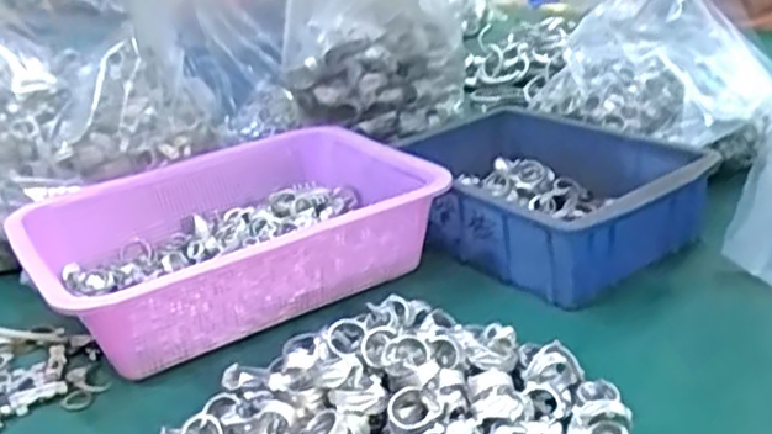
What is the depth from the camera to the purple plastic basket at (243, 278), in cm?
65.8
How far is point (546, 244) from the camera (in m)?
0.655
